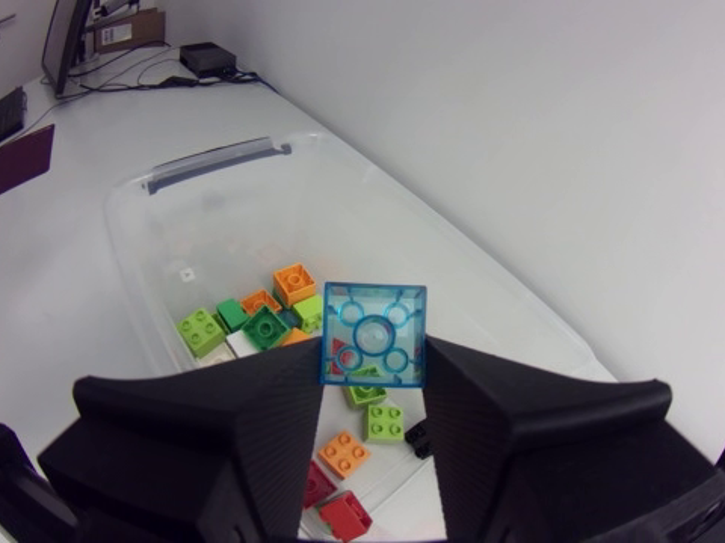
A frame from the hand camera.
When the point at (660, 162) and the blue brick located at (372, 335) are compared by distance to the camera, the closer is the blue brick located at (372, 335).
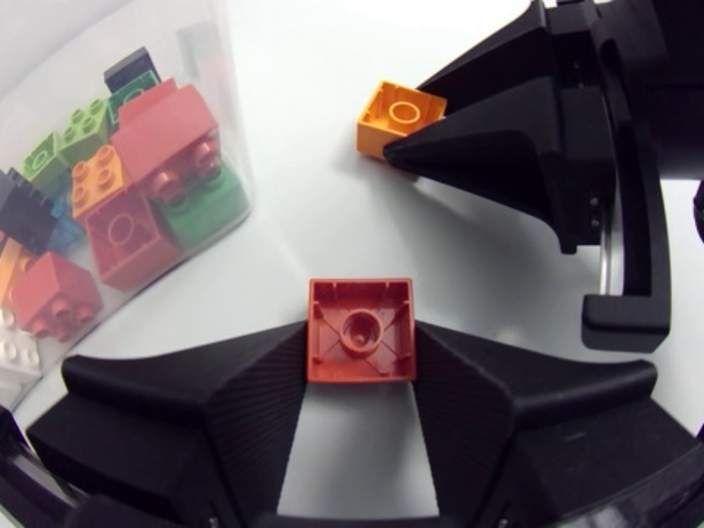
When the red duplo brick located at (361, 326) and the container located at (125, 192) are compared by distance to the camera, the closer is the container.
